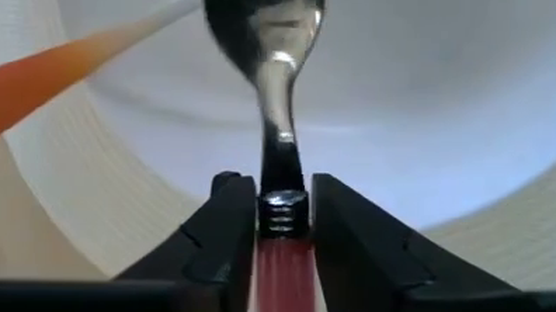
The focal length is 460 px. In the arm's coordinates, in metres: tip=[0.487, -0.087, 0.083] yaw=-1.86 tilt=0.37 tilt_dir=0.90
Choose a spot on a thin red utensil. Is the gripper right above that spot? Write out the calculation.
Thin red utensil: at (285, 264)
Spot straight below the gripper: (335, 125)
Gap right in the picture ≈ 0.005 m, after correcting for the viewing angle (in raw pixels, the point is left of the landing spot)
Gap up in the picture ≈ -0.008 m
Picture right, in the arm's axes = (cos(yaw), sin(yaw)) = (cos(-1.86), sin(-1.86)) = (-0.285, -0.958)
Picture up, in the arm's axes = (-sin(yaw), cos(yaw)) = (0.958, -0.285)
Move = gap right · picture right + gap up · picture up = 0.005 · (-0.285, -0.958) + (-0.008) · (0.958, -0.285) = (-0.009, -0.003) m
Target = tip + move = (0.487, -0.087) + (-0.009, -0.003) = (0.478, -0.090) m
Distance to move = √((-0.009)² + (-0.003)²) = 0.009 m
Lined up (within 0.02 m)? 0.009 < 0.02, so yes
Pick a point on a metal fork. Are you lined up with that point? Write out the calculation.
Metal fork: at (263, 4)
Spot straight below the gripper: (335, 125)
Gap right in the picture ≈ -0.009 m
Gap up in the picture ≈ 0.045 m
Picture right, in the arm's axes = (cos(yaw), sin(yaw)) = (cos(-1.86), sin(-1.86)) = (-0.285, -0.958)
Picture up, in the arm's axes = (-sin(yaw), cos(yaw)) = (0.958, -0.285)
Move = gap right · picture right + gap up · picture up = -0.009 · (-0.285, -0.958) + 0.045 · (0.958, -0.285) = (0.046, -0.004) m
Target = tip + move = (0.487, -0.087) + (0.046, -0.004) = (0.533, -0.091) m
Distance to move = √(0.046² + (-0.004)²) = 0.046 m
Lined up (within 0.02 m)? 0.046 ≥ 0.02, so no
